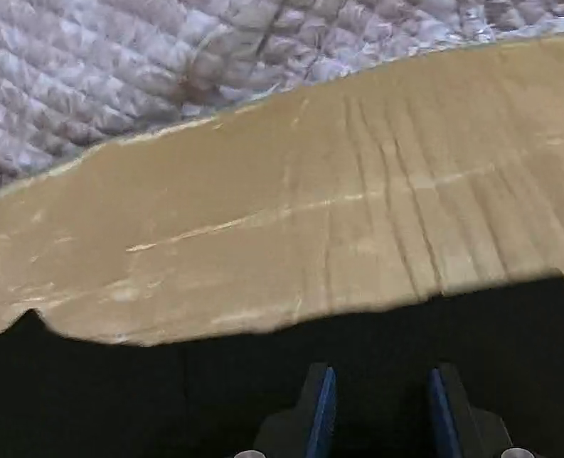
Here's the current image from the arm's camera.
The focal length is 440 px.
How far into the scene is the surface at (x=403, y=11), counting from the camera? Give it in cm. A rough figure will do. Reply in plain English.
The depth of the surface at (x=403, y=11) is 41 centimeters.
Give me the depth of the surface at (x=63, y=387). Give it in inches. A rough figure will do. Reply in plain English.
The camera sees the surface at (x=63, y=387) at a depth of 9 inches.
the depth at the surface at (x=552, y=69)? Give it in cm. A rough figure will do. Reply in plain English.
In this image, the depth of the surface at (x=552, y=69) is roughly 28 centimeters.
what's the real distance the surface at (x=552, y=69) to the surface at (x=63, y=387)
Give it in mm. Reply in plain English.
A string stretched from the surface at (x=552, y=69) to the surface at (x=63, y=387) would measure 409 millimeters.
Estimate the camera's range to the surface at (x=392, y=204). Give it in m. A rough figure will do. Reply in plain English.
Relative to the camera, the surface at (x=392, y=204) sits at a depth of 0.24 meters.
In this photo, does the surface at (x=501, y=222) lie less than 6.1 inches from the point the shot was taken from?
Nope
